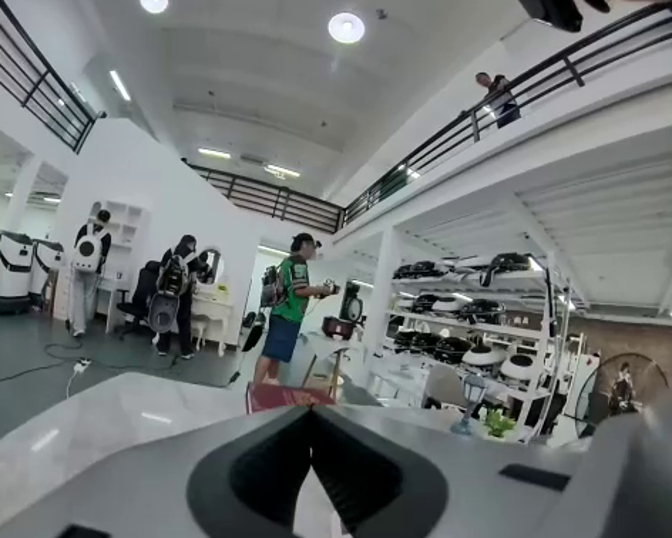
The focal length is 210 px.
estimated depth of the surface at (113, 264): 212 centimeters
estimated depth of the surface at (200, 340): 246 centimeters
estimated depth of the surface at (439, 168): 224 centimeters
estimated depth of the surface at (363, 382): 265 centimeters
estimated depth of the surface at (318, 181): 747 centimeters
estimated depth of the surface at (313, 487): 22 centimeters
